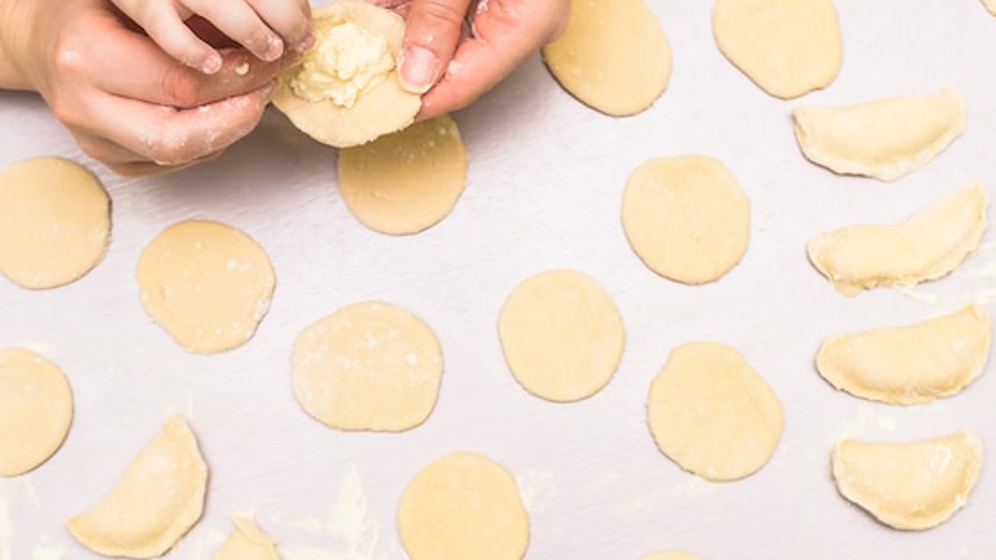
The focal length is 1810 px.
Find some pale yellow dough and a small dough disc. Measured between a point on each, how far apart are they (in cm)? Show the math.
Pale yellow dough: at (905, 245), depth ≈ 76.3 cm
Small dough disc: at (368, 368), depth ≈ 75.7 cm
Gap across the image ≈ 23.2 cm
Depth gap = 76.3 - 75.7 = 0.6 cm
Total distance = sqrt(gap across the image^2 + depth gap^2) = sqrt(23.2^2 + 0.6^2) = 23.2 cm
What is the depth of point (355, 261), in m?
0.770
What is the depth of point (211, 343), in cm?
75.8
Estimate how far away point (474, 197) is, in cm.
77.5
